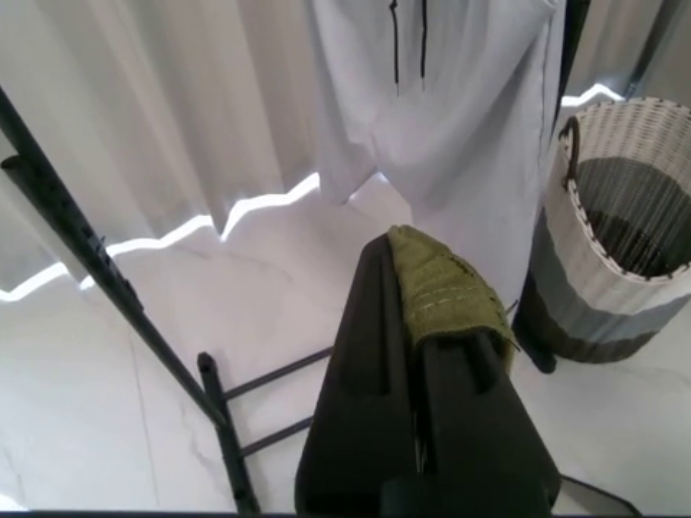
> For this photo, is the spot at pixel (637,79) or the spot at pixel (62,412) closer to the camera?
The spot at pixel (62,412).
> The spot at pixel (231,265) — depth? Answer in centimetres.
About 136.3 centimeters.
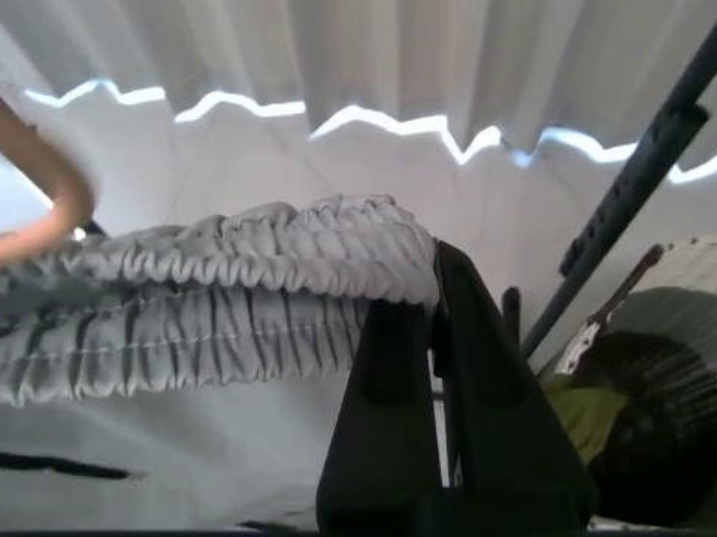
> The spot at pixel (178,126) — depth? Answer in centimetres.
About 142.6 centimeters.
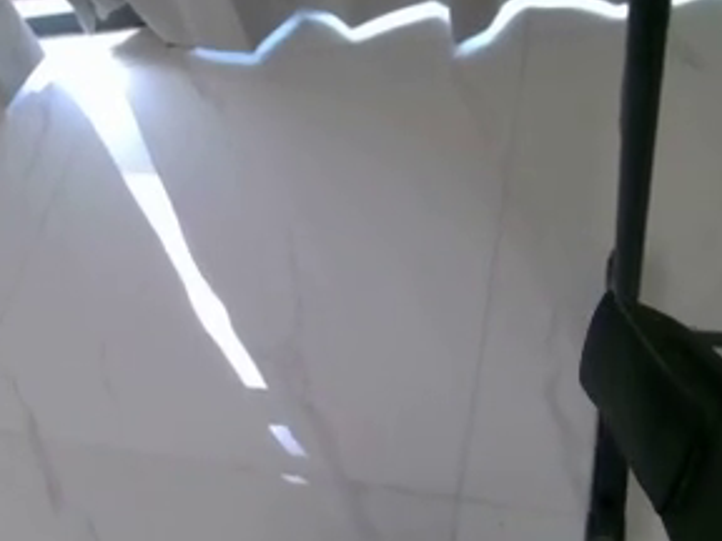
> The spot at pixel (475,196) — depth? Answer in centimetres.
About 128.6 centimeters.
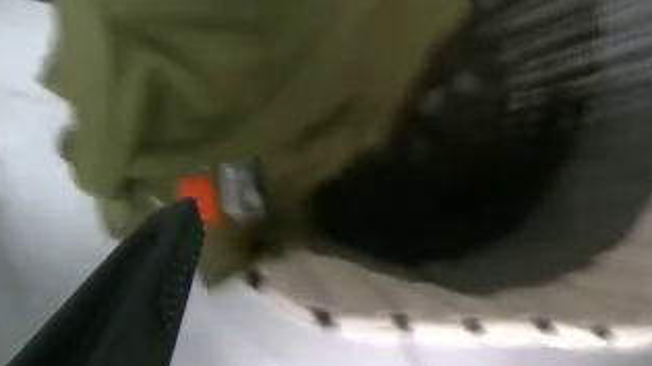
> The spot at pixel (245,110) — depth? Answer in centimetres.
About 24.7 centimeters.
